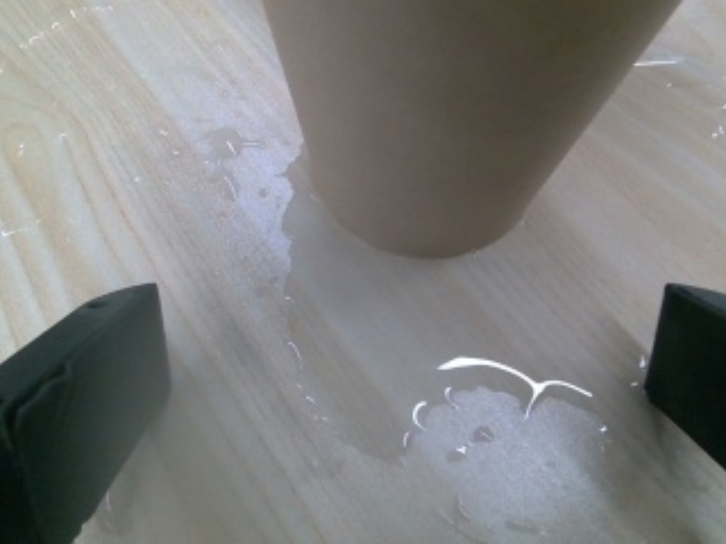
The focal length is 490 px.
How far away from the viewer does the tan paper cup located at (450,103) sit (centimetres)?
6.3 cm

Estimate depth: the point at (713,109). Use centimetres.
13.0 cm

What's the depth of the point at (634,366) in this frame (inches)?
3.9 in

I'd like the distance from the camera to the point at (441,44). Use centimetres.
5.4 cm

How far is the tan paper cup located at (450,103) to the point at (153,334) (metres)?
0.057 m

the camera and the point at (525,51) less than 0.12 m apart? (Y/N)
Y

